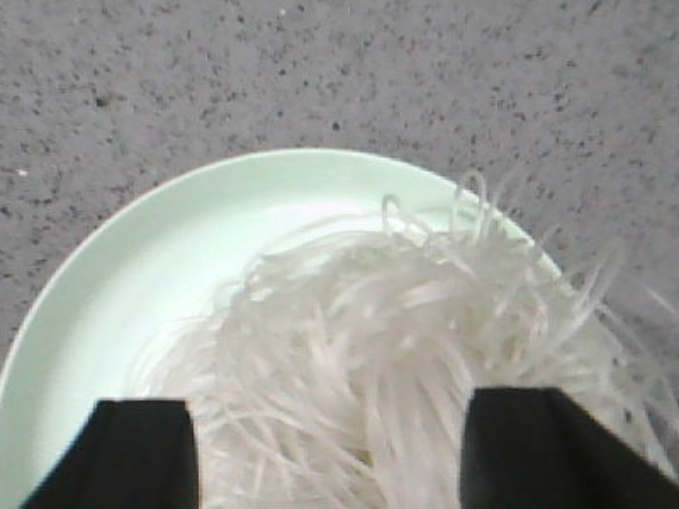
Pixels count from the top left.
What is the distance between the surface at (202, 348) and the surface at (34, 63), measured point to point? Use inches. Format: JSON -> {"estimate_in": 6.0}
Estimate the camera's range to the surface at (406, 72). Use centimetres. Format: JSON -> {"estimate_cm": 32.1}
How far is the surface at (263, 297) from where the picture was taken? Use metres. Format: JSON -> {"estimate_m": 0.231}
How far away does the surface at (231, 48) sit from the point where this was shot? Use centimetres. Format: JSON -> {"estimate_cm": 32.6}
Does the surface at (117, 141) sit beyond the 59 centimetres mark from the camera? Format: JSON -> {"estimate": false}
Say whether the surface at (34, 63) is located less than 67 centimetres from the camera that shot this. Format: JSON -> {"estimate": true}
